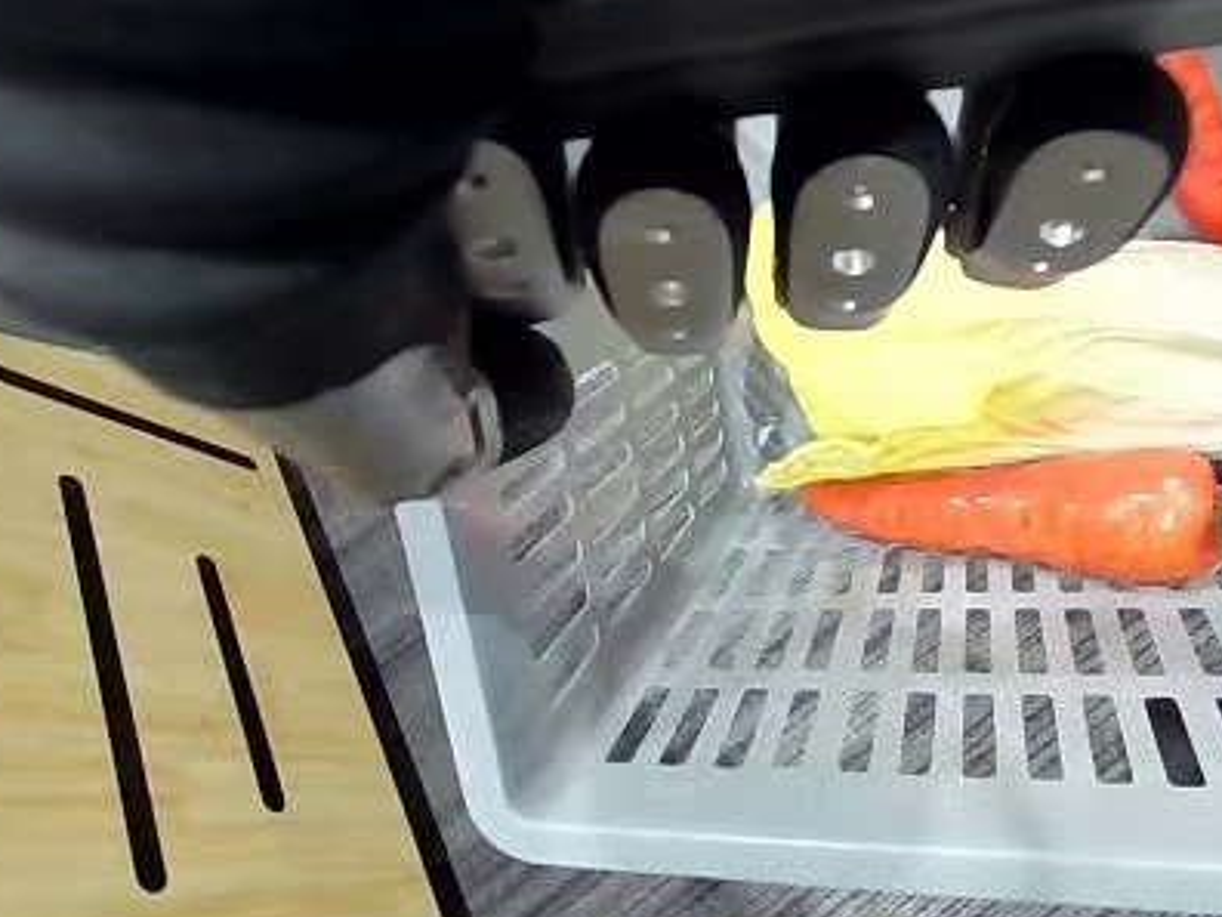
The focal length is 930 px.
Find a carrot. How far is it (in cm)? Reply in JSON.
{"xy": [1019, 514], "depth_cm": 30.5}
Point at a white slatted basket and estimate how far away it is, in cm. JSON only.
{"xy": [1004, 782], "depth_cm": 23.3}
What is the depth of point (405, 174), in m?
0.06
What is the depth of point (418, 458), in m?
0.09
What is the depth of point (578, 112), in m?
0.09
